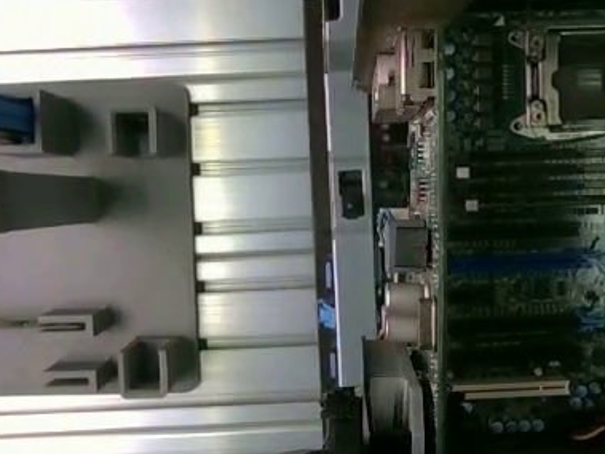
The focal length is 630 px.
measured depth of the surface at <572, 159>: 39.0 cm
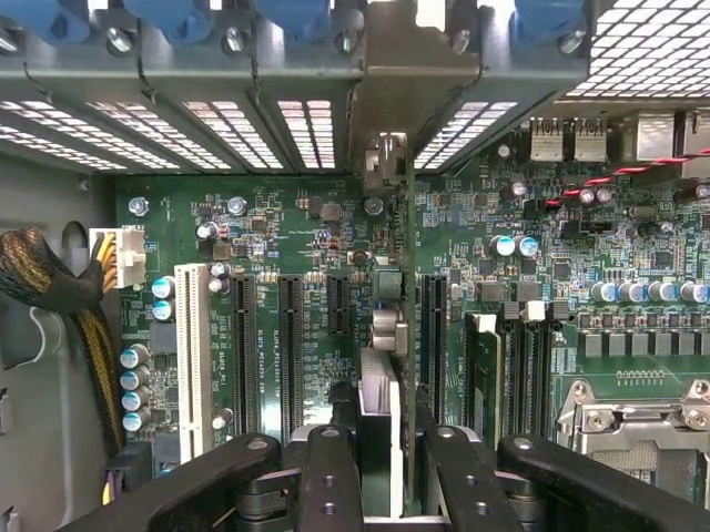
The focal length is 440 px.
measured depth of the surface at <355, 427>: 12.2 cm
